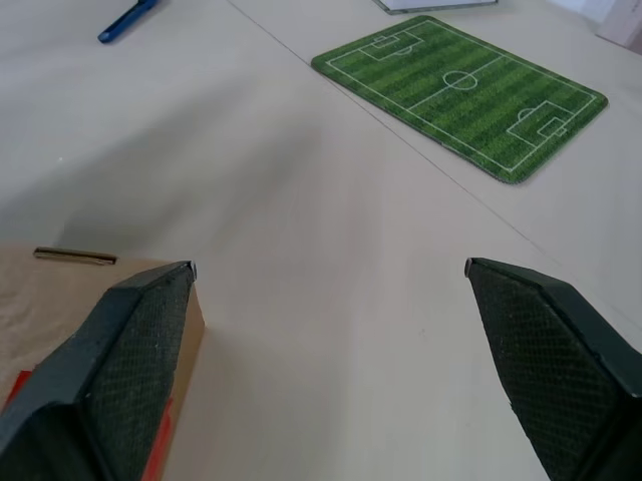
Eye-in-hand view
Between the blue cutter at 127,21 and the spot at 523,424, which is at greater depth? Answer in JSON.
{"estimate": "blue cutter at 127,21"}
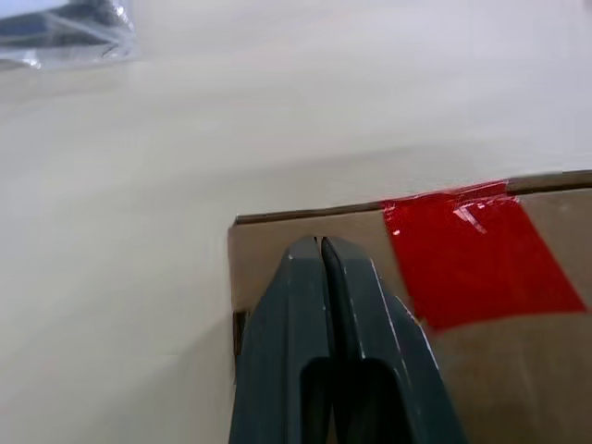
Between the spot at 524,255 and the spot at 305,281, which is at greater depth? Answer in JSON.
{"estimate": "spot at 524,255"}
